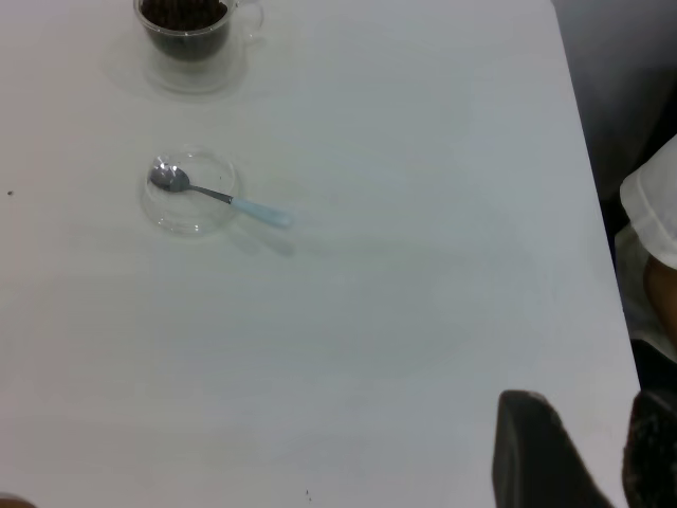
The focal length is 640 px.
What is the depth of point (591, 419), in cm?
48.2
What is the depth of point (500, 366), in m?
0.50
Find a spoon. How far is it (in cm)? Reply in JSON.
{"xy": [167, 177], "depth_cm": 55.8}
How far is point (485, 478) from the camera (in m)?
0.45
